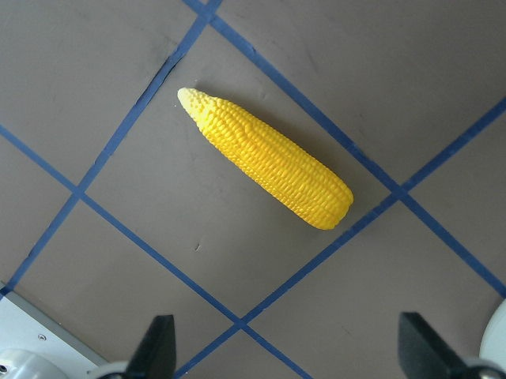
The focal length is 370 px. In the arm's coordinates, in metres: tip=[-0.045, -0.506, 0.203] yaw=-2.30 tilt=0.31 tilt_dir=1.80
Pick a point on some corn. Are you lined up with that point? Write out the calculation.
Corn: pixel (267, 157)
Spot straight below the gripper: (303, 190)
Gap right in the picture ≈ -0.032 m
Gap up in the picture ≈ 0.028 m
Picture right, in the arm's axes = (cos(yaw), sin(yaw)) = (cos(-2.30), sin(-2.30)) = (-0.666, -0.746)
Picture up, in the arm's axes = (-sin(yaw), cos(yaw)) = (0.746, -0.666)
Move = gap right × picture right + gap up × picture up = -0.032 × (-0.666, -0.746) + 0.028 × (0.746, -0.666) = (0.042, 0.005) m
Target = tip + move = (-0.045, -0.506) + (0.042, 0.005) = (-0.003, -0.501) m
Distance to move = √(0.042² + 0.005²) = 0.042 m
Lined up (within 0.02 m)? 0.042 ≥ 0.02, so no
